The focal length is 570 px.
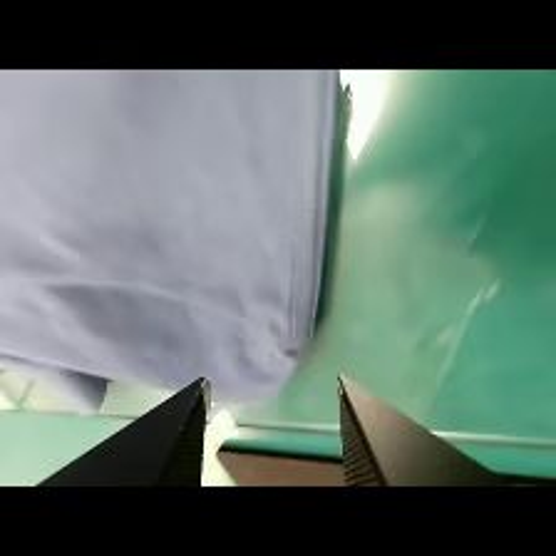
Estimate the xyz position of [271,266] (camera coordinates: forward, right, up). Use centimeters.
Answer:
(20.5, 1.1, 1.5)

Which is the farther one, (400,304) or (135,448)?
(400,304)

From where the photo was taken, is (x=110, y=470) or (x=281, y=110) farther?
(x=281, y=110)

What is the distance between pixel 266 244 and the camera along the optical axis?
19.9cm

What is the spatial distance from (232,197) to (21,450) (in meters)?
0.330

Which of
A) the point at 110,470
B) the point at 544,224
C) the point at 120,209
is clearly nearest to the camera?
the point at 110,470

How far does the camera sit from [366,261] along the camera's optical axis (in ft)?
0.613

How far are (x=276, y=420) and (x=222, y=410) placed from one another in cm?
2.9

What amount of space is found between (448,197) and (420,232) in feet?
0.047

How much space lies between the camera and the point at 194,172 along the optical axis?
0.191 m

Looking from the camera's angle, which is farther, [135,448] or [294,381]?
[294,381]

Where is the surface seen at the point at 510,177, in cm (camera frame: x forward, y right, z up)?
(15.1, 7.1, 3.5)

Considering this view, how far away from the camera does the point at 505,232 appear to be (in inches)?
6.34

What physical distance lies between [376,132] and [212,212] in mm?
65

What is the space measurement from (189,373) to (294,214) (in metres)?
0.112

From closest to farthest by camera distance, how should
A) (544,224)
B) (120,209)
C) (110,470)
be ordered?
(110,470) < (544,224) < (120,209)

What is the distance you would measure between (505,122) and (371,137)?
0.034m

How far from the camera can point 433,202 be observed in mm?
164

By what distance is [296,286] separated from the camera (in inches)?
8.10

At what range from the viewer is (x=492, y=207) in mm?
158

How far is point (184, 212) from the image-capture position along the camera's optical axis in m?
0.204

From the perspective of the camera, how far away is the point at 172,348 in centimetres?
26.2

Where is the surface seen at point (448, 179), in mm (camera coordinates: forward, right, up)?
(158, 57, 36)
